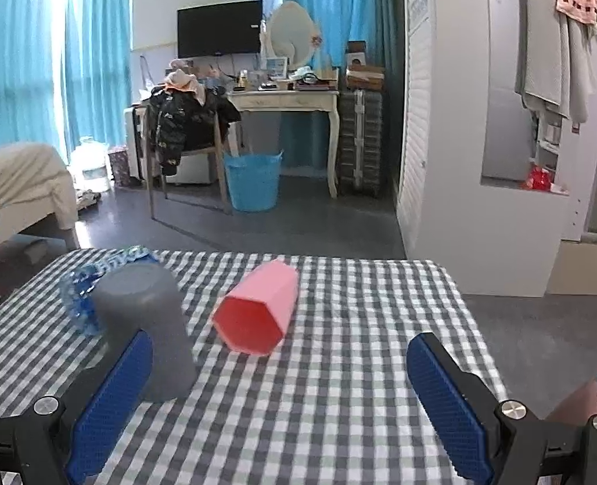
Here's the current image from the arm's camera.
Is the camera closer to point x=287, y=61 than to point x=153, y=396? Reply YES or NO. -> NO
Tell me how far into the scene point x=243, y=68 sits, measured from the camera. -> roughly 2.57 m
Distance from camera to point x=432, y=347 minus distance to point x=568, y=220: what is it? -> roughly -1.03 m
